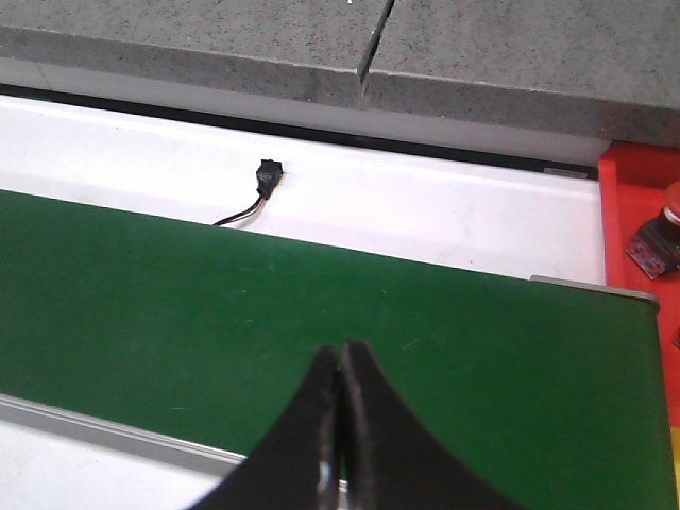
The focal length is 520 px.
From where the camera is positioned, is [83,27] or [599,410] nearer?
[599,410]

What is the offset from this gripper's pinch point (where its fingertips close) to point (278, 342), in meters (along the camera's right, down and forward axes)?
(-0.039, 0.030, 0.206)

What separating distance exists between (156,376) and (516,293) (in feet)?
0.749

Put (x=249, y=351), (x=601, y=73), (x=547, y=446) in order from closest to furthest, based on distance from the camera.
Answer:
(x=547, y=446) < (x=249, y=351) < (x=601, y=73)

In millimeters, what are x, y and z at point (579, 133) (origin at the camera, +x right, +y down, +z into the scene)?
(202, -91, 439)

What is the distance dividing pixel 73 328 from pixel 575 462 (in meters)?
0.304

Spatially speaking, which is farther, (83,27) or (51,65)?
(51,65)

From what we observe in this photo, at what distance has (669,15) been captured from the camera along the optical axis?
471 millimetres

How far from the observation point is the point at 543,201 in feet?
1.542

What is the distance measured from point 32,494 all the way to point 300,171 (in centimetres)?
32.8

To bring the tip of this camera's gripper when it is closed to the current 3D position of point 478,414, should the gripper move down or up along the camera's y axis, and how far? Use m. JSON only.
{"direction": "down", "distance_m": 0.064}

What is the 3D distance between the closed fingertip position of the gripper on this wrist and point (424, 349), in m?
0.208

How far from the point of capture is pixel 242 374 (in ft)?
1.024

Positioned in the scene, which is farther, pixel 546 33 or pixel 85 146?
pixel 85 146

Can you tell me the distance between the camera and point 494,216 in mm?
463

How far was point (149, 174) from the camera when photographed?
513 mm

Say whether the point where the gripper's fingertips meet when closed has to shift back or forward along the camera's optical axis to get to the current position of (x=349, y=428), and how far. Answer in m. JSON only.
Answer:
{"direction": "back", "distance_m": 0.032}

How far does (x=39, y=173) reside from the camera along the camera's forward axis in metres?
0.520

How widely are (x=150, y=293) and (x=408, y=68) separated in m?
0.274

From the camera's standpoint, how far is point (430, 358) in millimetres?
312

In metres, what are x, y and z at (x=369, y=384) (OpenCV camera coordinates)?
(0.006, 0.025, 0.092)

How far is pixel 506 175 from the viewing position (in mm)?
490

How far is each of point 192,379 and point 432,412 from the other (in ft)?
0.462

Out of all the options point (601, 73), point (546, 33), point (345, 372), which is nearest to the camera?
point (345, 372)

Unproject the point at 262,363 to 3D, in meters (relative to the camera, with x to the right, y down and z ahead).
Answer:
(-0.045, 0.073, 0.316)

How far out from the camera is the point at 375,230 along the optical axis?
46.0 cm

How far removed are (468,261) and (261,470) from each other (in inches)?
15.24
